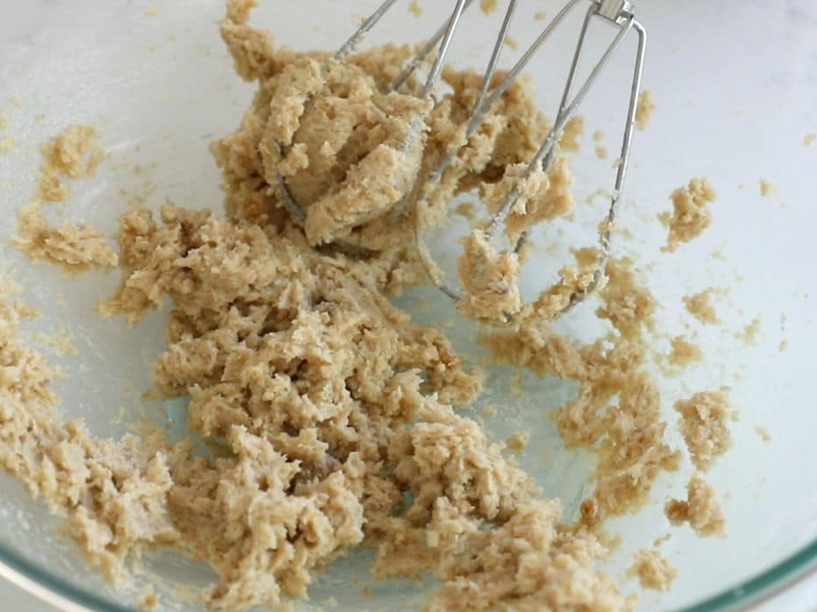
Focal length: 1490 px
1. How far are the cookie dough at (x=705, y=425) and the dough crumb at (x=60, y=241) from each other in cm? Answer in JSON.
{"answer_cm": 16.9}
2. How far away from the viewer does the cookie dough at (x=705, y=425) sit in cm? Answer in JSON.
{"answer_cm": 36.2}
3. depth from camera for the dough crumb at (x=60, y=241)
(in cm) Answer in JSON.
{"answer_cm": 38.4}
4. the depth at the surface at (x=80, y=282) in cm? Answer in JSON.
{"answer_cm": 38.8}
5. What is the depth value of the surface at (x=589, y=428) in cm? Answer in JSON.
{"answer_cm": 38.0}
